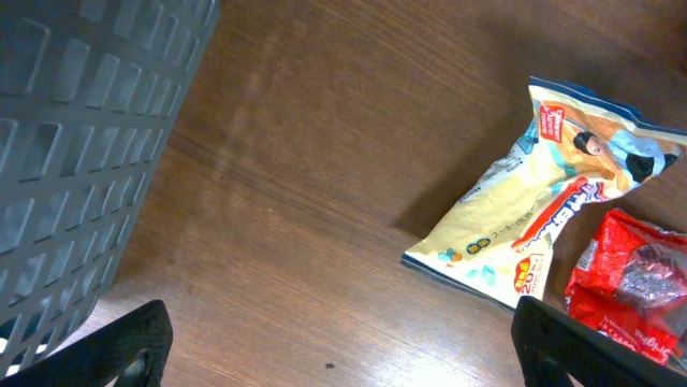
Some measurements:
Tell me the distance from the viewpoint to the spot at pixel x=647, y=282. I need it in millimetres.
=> 292
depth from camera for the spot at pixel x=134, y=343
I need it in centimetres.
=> 8.0
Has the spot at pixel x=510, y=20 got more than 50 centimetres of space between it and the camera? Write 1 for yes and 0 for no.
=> 0
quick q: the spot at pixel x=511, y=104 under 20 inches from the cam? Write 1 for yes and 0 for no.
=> 1
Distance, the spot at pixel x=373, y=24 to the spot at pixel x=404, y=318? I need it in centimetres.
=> 27.0
